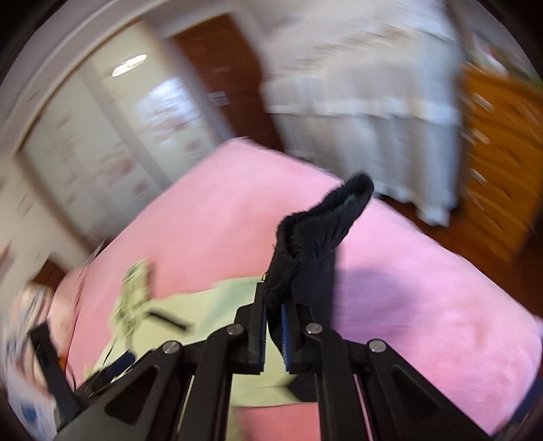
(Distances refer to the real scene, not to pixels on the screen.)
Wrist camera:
What's the length of the vector from the point at (414, 249) to the point at (228, 108)? Reply in plain English.
About 9.0ft, straight-line.

Looking at this photo, what's the depth of the point at (180, 131)? Reply in plain English.
Somewhere near 5.7ft.

What distance is the point at (425, 196) from the camera at? Reply in plain English.
Looks like 2.3ft.

If you measured from the camera, would the point at (414, 249) or the point at (385, 104) be closer? Reply in plain English.
Should be the point at (414, 249).

Estimate the camera's range to the point at (227, 103). Reply in plain English.
The depth is 7.4ft.

What is the depth value of the point at (256, 128)? Reply in plain English.
Maybe 8.4ft.

How far is the point at (228, 108) from me, looking through this camera? Reply in plain English.
Estimated at 7.5ft.

